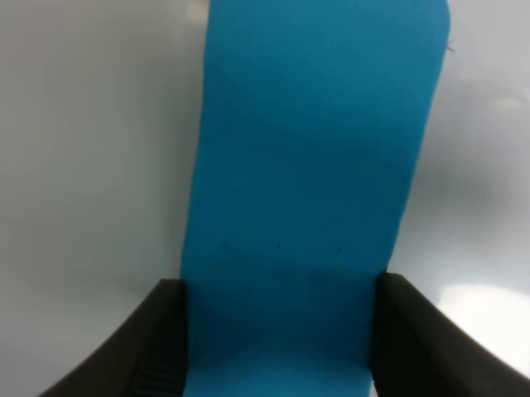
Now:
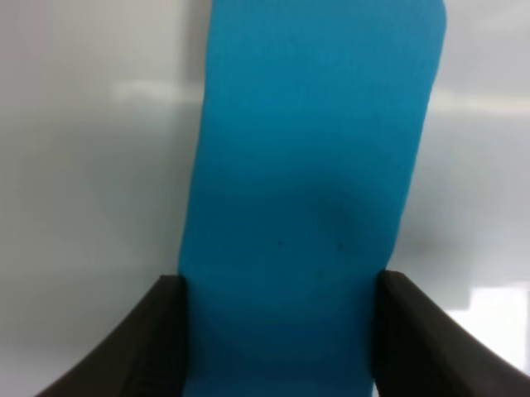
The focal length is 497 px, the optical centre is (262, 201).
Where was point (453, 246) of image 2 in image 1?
out of view
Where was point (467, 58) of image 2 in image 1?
out of view
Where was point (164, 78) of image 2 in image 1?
out of view
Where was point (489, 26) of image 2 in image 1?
out of view
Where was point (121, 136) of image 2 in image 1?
out of view
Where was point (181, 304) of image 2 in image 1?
on the gripper
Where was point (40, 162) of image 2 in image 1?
out of view
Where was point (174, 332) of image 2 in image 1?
on the gripper
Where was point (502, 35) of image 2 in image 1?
out of view
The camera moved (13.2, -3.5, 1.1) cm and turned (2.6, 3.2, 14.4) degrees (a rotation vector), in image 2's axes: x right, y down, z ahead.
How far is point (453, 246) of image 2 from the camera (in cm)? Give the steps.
Match in image 1: out of view, so can't triangulate
Estimated depth ~ 12.6 cm
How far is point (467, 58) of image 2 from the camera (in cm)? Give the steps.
Match in image 1: out of view, so can't triangulate
Estimated depth ~ 11.9 cm
